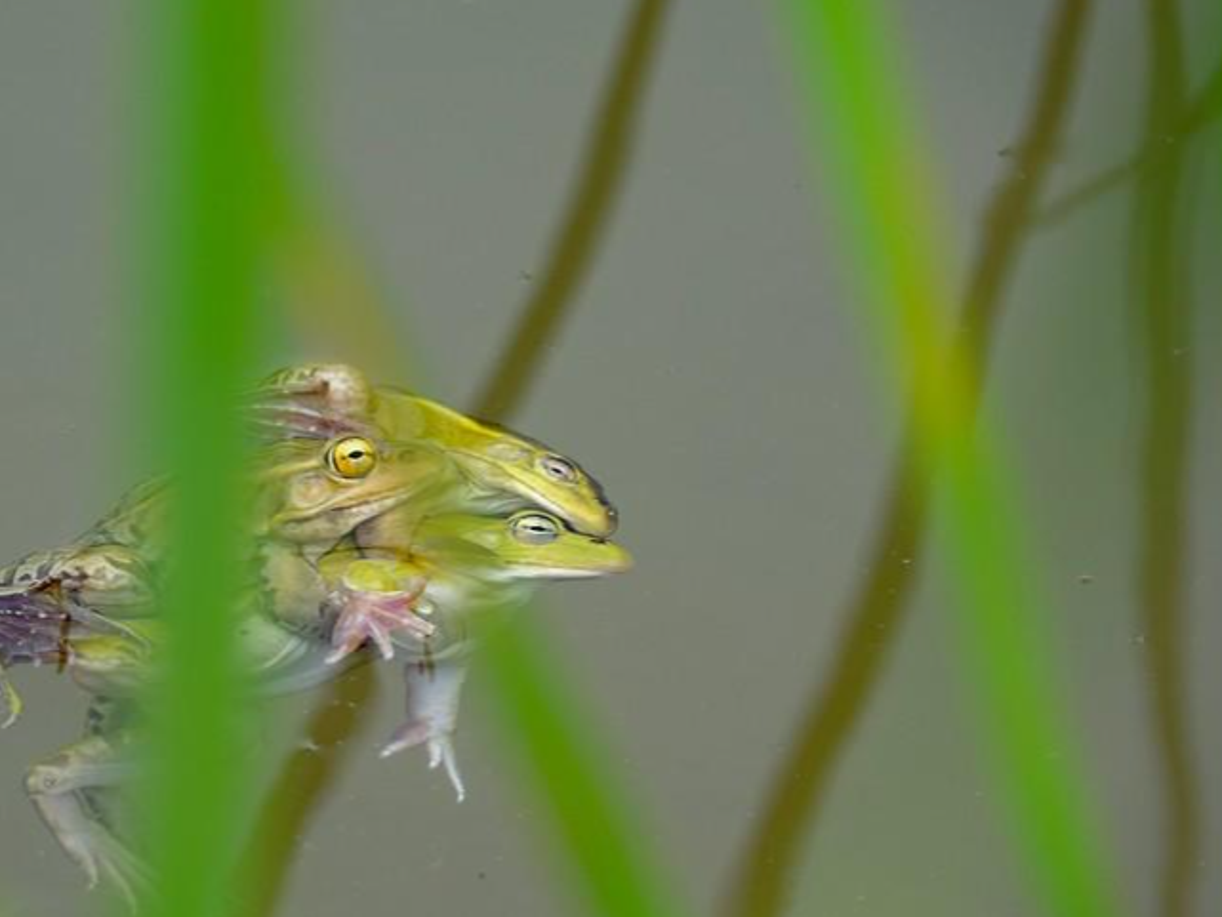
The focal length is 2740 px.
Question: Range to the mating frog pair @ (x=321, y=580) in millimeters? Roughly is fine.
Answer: 306 mm

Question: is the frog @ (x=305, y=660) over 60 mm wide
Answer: No

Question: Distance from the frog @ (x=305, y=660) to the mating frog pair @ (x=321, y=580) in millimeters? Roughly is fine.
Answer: 10 mm

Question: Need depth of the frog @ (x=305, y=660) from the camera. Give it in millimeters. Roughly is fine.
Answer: 310 mm

